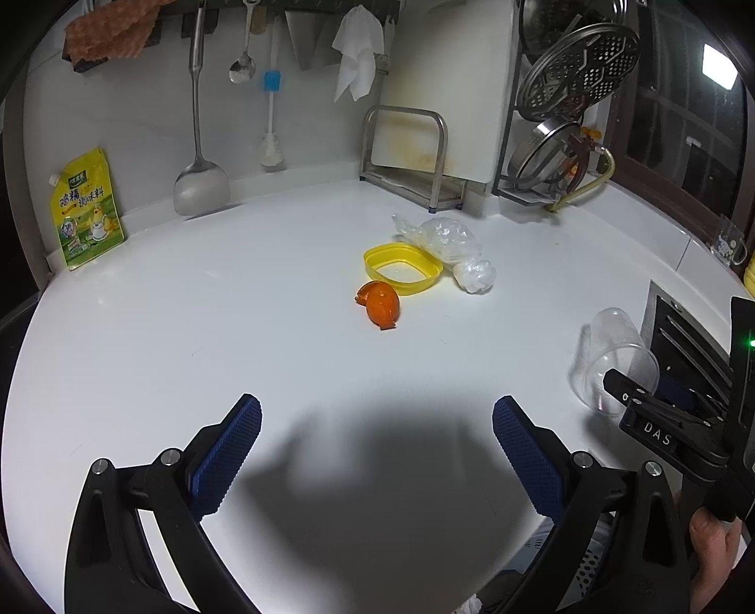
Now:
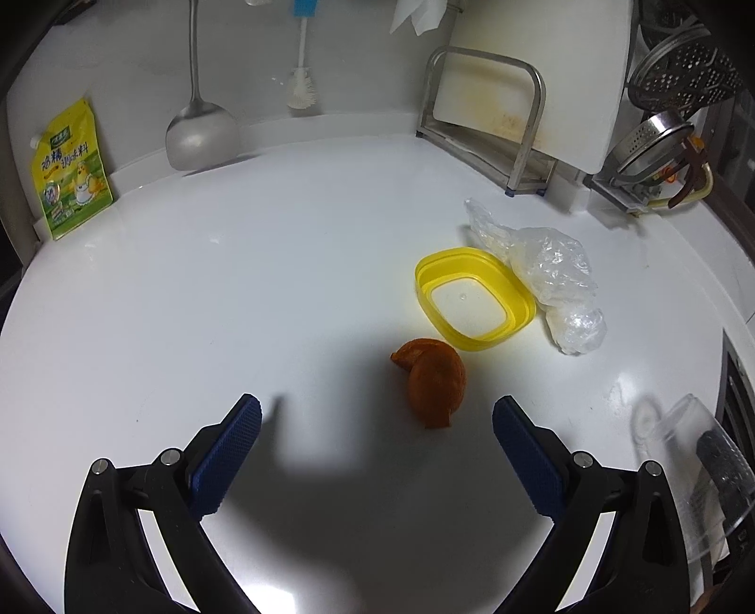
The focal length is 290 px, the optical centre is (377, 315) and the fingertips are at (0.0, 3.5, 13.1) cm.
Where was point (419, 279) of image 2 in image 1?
[367, 262]
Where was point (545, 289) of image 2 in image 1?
[443, 252]
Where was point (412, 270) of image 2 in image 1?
[363, 261]
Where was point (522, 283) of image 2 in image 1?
[431, 255]
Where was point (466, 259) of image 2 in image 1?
[396, 250]
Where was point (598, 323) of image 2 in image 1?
[485, 266]
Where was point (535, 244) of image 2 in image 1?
[431, 227]
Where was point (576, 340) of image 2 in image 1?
[471, 279]
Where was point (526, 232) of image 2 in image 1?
[427, 223]
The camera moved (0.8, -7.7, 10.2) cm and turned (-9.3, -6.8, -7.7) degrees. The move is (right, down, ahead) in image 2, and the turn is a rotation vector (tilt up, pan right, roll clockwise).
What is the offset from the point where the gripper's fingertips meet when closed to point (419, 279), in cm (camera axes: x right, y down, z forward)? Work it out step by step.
In image 1: (367, 262)
Lens distortion: small
Without the rotation = (367, 262) rotated by (9.3, 6.8, 7.7) degrees = (413, 213)
Parallax in y = 213 - 279 = -66 px
Pixels from centre = 213 - 315 = -102 px
Depth = (focal length · move down - pixels from centre · move ahead) / parallax = (290 · (-7.7) - (-102) · 10.2) / (-66) = (-2233 - (-1040.4)) / (-66) = -1192.6 / (-66) = 18.1 cm
Right of the camera = (x - centre x) · depth / focal length = (419 - 377) · 18.1 / 290 = 2.6 cm
Down from the camera = (y - centre y) · depth / focal length = (279 - 315) · 18.1 / 290 = -2.2 cm
From the fingertips = (right, down, depth) - fingertips = (2.6, -2.2, 18.1) - (0.0, 3.5, 13.1) = (2.6, -5.7, 5.0) cm
Between the fingers? no
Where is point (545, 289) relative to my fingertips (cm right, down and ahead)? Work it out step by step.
In image 1: (443, 252)
Lens distortion: large, but it has little effect on this depth
Without the rotation = (443, 252) rotated by (9.3, 6.8, 7.7) degrees = (497, 210)
Parallax in y = 210 - 289 = -79 px
Pixels from centre = 210 - 315 = -105 px
Depth = (focal length · move down - pixels from centre · move ahead) / parallax = (290 · (-7.7) - (-105) · 10.2) / (-79) = (-2233 - (-1071)) / (-79) = -1162 / (-79) = 14.7 cm
Right of the camera ≈ 9.7 cm
Down from the camera ≈ -1.5 cm
From the fingertips = (right, down, depth) - fingertips = (9.7, -1.5, 14.7) - (0.0, 3.5, 13.1) = (9.7, -5.0, 1.6) cm
Between the fingers? no
